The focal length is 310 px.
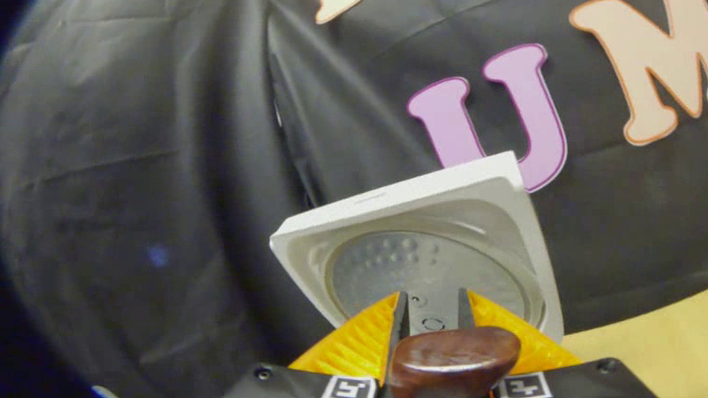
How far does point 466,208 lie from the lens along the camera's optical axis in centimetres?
16.7

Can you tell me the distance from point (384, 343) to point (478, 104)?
555 mm

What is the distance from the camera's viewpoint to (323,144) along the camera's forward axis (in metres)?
0.663

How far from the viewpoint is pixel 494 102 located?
1.655 feet

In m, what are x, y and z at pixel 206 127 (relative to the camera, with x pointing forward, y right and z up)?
(0.593, -0.335, 0.162)

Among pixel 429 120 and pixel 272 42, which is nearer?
pixel 429 120

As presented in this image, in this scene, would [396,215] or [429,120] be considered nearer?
[396,215]

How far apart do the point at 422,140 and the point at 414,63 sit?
19.6 cm

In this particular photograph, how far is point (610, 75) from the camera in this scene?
33.8cm

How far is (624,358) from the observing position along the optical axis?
0.875 ft

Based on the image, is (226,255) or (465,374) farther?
(226,255)

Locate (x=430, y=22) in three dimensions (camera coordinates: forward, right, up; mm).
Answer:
(518, 139, 421)

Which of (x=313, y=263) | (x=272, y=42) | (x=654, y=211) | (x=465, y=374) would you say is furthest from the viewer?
(x=272, y=42)

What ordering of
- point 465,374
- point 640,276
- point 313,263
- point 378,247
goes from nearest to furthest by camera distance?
point 465,374
point 378,247
point 313,263
point 640,276

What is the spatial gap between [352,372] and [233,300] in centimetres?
54.6

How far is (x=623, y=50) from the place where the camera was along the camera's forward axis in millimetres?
302

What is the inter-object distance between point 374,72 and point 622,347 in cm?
81.7

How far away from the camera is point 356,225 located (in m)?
0.216

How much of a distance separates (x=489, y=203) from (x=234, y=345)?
57.6 centimetres

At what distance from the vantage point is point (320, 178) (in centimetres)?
66.9

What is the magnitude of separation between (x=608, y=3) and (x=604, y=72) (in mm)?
170

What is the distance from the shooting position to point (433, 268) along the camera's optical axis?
0.202 m

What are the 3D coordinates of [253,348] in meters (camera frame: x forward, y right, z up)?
(0.524, -0.228, -0.344)
